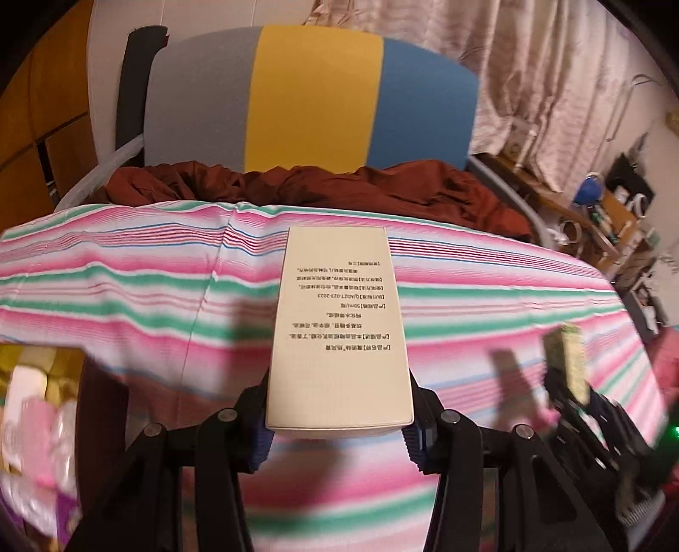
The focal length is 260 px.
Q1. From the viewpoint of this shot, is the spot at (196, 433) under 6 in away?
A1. Yep.

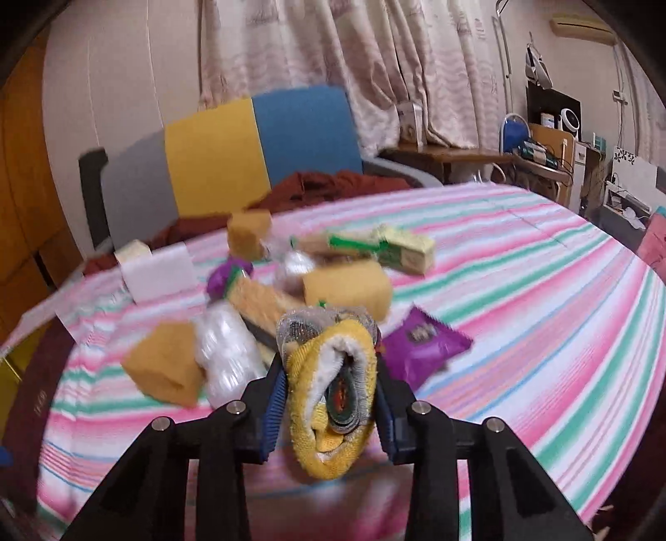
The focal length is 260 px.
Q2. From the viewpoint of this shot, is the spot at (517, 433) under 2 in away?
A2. Nope.

